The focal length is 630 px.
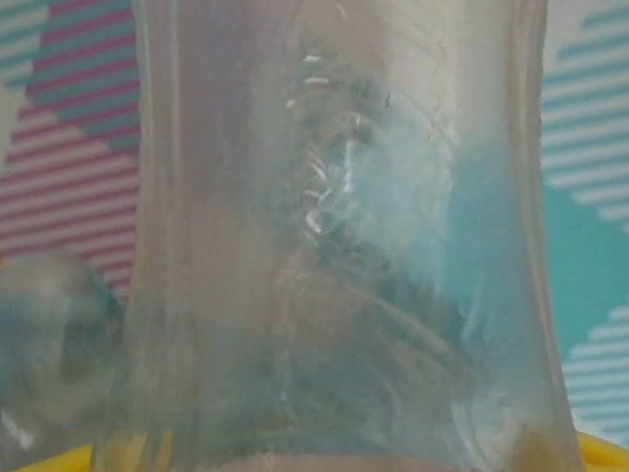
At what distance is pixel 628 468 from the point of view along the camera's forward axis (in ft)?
0.249

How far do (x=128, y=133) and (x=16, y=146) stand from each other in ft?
0.185

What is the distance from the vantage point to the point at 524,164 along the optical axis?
242mm

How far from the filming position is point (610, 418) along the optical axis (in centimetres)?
29.1

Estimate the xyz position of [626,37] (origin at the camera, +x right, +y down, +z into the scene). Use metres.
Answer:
(0.108, -0.068, 0.212)

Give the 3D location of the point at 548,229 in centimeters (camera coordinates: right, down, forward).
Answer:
(9.5, -0.3, 25.3)

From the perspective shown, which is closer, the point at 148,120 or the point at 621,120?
the point at 621,120

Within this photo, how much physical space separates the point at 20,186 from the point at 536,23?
0.764ft

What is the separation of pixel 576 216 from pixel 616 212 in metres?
0.015

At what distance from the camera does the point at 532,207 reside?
0.250 m

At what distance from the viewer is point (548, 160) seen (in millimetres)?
239

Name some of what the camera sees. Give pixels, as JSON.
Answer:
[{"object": "clear bottle", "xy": [335, 244]}]

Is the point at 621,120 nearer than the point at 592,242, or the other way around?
the point at 621,120

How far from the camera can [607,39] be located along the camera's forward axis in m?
0.214

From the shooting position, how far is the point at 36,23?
0.252 metres

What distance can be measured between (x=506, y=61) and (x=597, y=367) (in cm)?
14.5

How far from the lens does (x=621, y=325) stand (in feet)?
0.875
